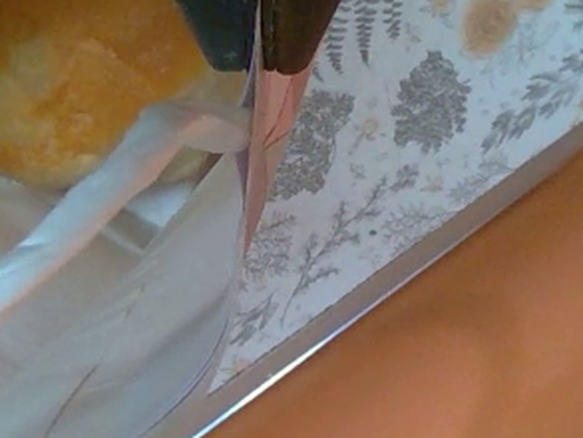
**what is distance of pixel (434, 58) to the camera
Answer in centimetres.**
46.2

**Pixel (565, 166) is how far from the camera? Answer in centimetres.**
59.0

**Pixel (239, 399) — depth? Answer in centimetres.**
50.3

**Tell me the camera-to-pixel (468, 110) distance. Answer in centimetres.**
49.3

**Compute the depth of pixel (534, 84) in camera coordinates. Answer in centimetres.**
51.2

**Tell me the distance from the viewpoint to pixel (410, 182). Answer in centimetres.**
49.0

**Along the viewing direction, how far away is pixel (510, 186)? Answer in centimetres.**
55.3

